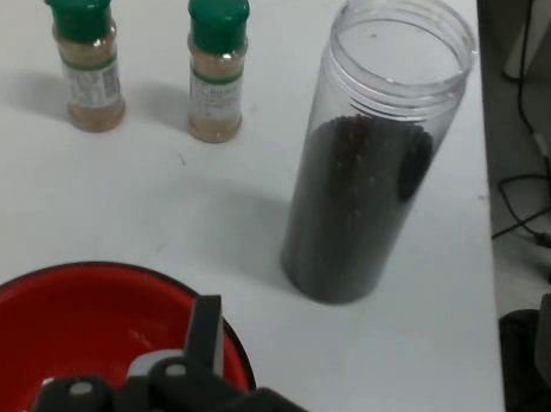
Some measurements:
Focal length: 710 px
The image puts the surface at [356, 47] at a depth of 31.1 centimetres.
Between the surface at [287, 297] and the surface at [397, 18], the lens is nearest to the surface at [397, 18].
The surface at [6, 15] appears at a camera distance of 54.6 centimetres.
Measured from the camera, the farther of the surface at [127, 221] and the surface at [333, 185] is the surface at [127, 221].
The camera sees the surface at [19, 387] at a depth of 35.2 centimetres.
